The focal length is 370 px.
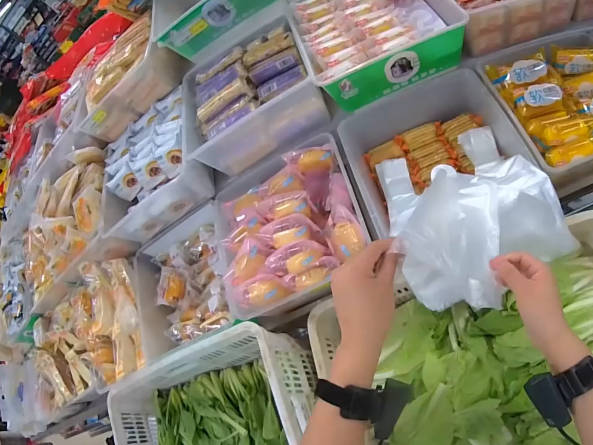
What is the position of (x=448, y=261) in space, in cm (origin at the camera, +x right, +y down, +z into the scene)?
(18.3, 4.5, 41.6)

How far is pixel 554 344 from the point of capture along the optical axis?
31.7 centimetres

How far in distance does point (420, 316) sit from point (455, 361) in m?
0.127

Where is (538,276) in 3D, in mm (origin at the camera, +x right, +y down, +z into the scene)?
(285, 60, 366)

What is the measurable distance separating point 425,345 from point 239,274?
0.387m

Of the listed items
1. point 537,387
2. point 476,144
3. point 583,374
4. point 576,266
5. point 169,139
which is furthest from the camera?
point 169,139

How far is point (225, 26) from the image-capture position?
761 mm

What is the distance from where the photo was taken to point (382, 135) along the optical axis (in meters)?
0.792

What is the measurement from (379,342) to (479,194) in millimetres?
313

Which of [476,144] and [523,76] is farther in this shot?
[476,144]

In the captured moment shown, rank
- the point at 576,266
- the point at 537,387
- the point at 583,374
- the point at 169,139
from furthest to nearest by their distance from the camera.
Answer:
the point at 169,139, the point at 576,266, the point at 537,387, the point at 583,374

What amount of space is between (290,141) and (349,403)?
1.824 ft

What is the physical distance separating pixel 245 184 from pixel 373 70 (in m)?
0.385

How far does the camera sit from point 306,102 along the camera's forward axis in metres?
0.746

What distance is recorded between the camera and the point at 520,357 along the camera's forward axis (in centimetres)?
49.8

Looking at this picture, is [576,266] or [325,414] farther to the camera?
[576,266]

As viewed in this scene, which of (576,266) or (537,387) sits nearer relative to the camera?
(537,387)

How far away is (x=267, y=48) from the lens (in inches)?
31.24

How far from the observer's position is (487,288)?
432mm

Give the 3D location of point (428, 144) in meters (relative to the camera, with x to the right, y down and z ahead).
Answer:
(0.275, -0.176, 0.747)

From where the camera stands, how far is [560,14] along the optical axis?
1.812 ft

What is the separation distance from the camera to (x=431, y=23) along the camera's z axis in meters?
0.648

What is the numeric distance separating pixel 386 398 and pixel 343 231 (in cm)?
33.0
